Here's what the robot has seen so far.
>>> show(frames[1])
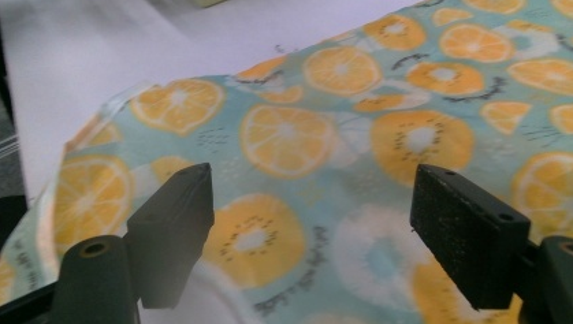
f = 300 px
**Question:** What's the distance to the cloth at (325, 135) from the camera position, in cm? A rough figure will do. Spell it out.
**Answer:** Seventeen centimetres

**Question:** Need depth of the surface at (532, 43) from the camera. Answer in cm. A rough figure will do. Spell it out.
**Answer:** Twenty-two centimetres

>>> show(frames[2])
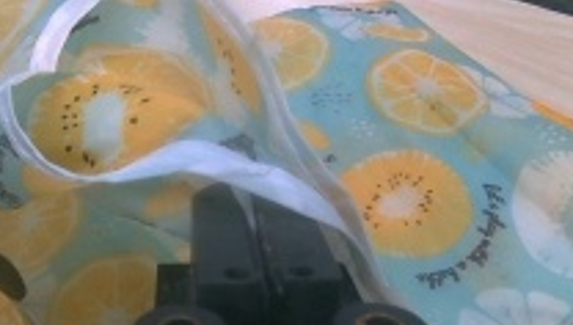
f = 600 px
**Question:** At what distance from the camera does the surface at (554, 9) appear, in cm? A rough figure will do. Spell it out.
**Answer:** One hundred twenty-six centimetres

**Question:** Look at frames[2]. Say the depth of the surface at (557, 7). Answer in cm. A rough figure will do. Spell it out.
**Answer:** One hundred twenty-six centimetres

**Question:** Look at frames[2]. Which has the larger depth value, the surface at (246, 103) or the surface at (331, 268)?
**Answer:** The surface at (246, 103)

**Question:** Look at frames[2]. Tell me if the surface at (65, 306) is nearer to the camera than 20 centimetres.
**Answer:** Yep

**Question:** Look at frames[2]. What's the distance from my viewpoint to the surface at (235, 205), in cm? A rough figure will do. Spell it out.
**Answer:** Eleven centimetres

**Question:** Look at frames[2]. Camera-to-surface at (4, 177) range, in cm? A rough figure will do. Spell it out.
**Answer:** Fifteen centimetres

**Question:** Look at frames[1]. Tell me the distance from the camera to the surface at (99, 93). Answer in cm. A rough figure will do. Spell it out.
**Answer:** Twenty-two centimetres

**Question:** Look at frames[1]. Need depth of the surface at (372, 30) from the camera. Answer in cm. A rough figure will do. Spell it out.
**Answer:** Twenty-three centimetres

